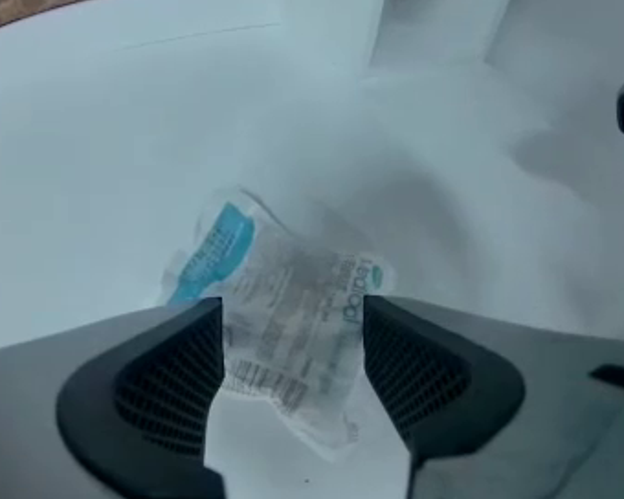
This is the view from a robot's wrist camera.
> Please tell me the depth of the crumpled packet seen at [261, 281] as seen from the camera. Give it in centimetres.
12.8 centimetres from the camera.
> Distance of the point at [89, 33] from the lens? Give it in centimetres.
Somewhere near 23.2 centimetres.
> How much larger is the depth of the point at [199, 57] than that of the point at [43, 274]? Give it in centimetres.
12.9 centimetres behind.
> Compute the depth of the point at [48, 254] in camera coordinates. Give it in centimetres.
That's 13.6 centimetres.
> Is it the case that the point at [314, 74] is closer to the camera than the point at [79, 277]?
No.
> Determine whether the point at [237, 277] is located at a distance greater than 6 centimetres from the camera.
Yes.
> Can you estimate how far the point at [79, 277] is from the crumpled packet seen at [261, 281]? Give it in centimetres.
Just about 10.8 centimetres.
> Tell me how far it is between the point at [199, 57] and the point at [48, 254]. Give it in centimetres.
Approximately 26.7 centimetres.
